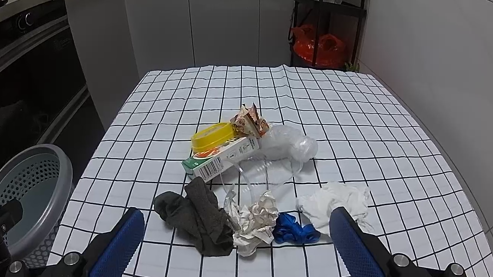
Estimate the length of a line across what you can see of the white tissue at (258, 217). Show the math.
True size ≈ 4.9 cm
Edges: (231, 224), (278, 213)
Size in pixels = sqrt((278 - 231)^2 + (224 - 213)^2) = 48 px
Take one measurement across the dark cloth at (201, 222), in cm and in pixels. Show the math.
True size ≈ 9.3 cm
Edges: (176, 193), (228, 255)
Size in pixels = sqrt((228 - 176)^2 + (255 - 193)^2) = 81 px
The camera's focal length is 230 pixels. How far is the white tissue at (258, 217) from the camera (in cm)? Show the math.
Distance = focal length * true size / size in pixels = 230 * 4.9 / 48 = 23.5 cm
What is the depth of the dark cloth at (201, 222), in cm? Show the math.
Distance = focal length * true size / size in pixels = 230 * 9.3 / 81 = 26.4 cm
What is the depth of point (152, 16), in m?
0.99
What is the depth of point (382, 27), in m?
0.60
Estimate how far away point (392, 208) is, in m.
0.27
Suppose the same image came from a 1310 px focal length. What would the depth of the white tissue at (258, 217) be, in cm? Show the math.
Distance = focal length * true size / size in pixels = 1310 * 4.9 / 48 = 133.7 cm
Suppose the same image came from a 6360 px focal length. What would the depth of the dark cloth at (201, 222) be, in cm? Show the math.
Distance = focal length * true size / size in pixels = 6360 * 9.3 / 81 = 730.2 cm
